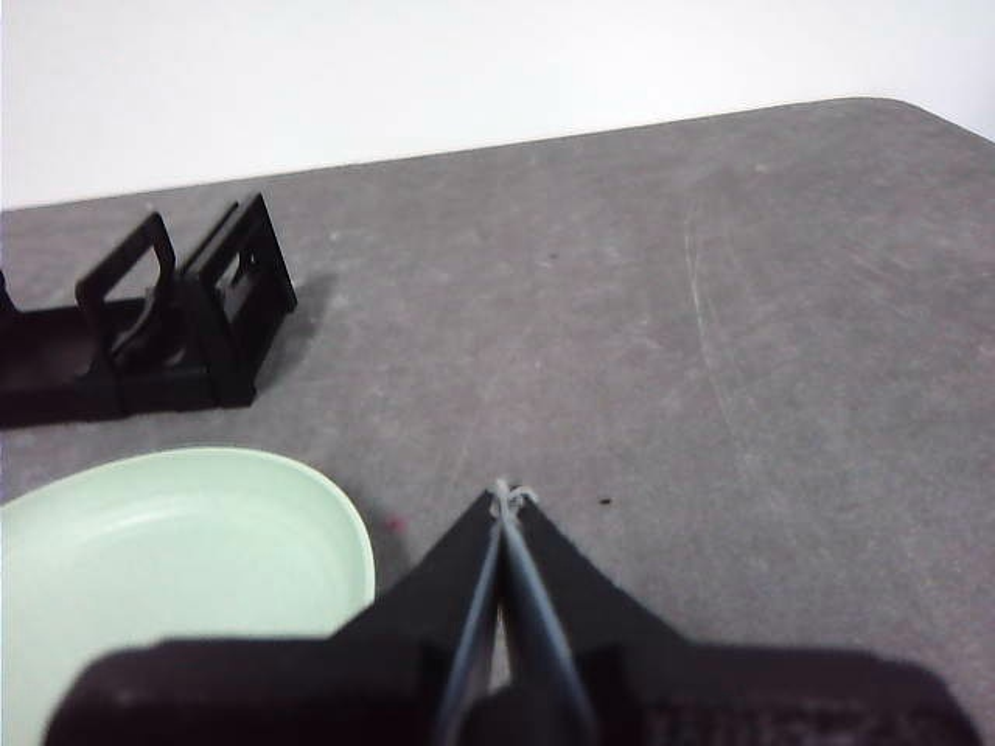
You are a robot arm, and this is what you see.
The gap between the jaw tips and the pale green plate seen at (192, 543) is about 219 mm.
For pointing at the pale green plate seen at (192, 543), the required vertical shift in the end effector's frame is down.
